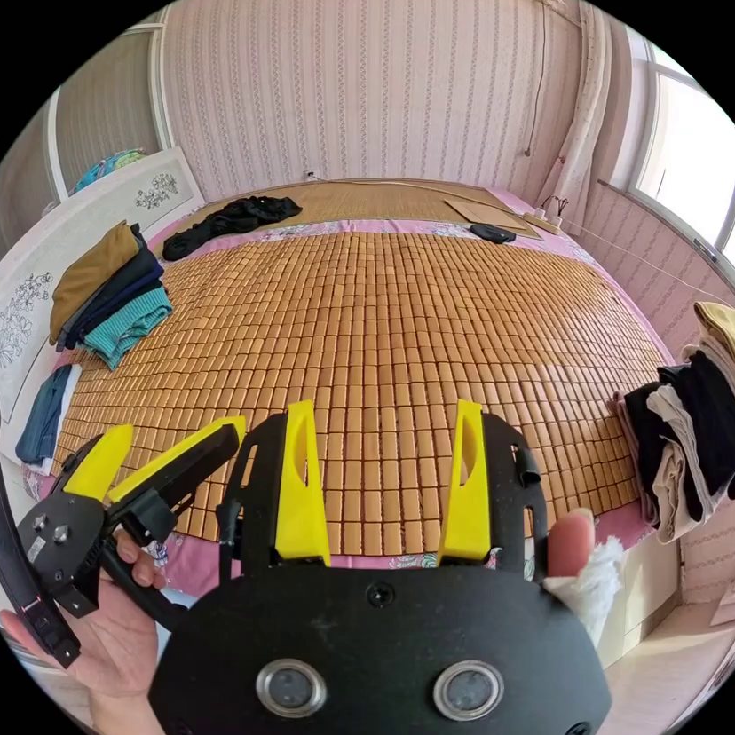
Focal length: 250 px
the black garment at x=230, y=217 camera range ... 875 millimeters
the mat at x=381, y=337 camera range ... 445 millimeters
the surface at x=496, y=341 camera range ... 436 millimeters
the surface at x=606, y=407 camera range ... 332 millimeters
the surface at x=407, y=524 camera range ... 251 millimeters
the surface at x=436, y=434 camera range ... 323 millimeters
